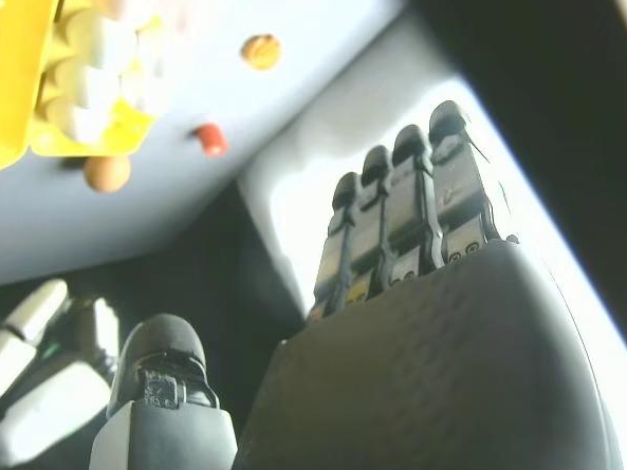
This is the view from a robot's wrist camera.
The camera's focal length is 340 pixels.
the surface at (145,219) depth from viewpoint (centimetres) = 60.5
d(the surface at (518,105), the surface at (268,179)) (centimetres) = 44.9
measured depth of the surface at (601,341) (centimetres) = 49.9
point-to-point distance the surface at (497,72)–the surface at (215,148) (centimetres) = 45.6
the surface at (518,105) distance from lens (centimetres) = 53.0
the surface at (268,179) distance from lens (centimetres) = 66.7
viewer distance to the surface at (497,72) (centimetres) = 53.6
